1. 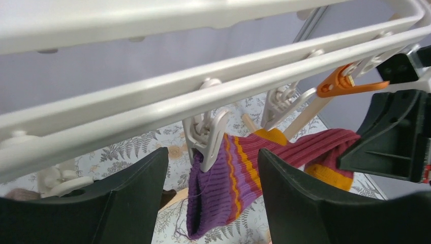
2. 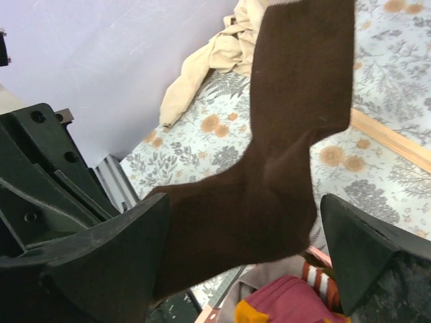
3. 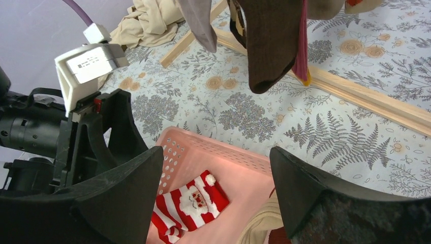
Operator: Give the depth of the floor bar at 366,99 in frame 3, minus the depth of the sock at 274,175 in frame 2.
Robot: 19.7 centimeters.
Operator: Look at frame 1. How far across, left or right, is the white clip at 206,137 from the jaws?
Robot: Left: 0.4 centimeters.
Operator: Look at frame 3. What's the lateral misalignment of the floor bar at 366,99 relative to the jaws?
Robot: Right: 23.9 centimeters.
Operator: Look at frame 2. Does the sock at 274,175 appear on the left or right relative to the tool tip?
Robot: Right.
